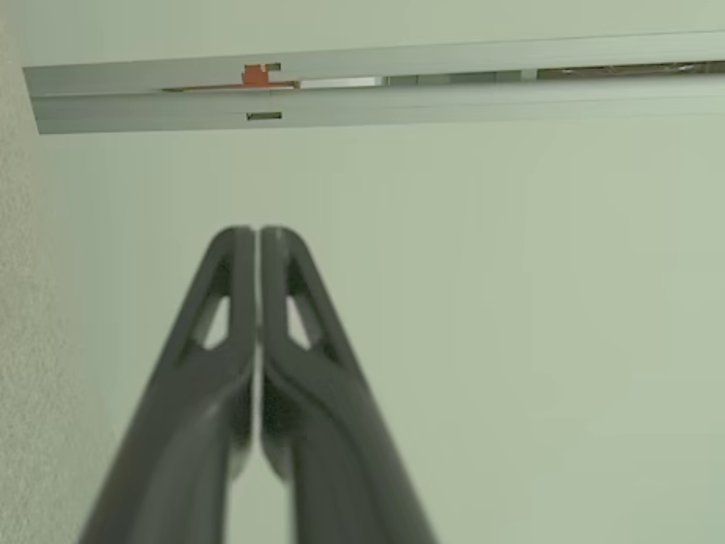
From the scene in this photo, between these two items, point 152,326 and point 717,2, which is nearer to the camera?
point 717,2

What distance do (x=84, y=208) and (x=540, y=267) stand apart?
0.50 metres

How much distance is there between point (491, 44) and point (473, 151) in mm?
113

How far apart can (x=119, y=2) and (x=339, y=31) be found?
20.5 centimetres

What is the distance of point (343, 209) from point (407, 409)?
0.31 m

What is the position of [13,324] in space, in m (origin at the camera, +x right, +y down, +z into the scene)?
(-0.172, 0.027, 0.357)

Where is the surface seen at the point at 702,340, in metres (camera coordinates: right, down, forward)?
(0.395, 0.077, 0.978)

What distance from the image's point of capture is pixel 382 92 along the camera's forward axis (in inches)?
29.15

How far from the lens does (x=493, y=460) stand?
1072mm

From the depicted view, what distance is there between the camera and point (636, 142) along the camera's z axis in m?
0.81

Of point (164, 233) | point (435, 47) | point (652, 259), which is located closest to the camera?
point (435, 47)

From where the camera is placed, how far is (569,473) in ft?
3.61

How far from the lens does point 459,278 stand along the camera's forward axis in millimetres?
885

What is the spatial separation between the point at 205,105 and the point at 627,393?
640 mm

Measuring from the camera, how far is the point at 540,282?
35.41 inches

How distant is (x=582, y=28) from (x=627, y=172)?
0.17 meters

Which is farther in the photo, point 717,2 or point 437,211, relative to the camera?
point 437,211

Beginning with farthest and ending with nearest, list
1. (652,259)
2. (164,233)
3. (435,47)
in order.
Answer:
1. (652,259)
2. (164,233)
3. (435,47)

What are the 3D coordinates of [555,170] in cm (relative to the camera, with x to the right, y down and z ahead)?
(19.5, -10.7, 81.4)

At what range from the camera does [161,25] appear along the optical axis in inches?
26.42

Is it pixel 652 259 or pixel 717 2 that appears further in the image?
pixel 652 259

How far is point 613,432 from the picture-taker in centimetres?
105.8

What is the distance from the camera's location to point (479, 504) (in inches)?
44.30
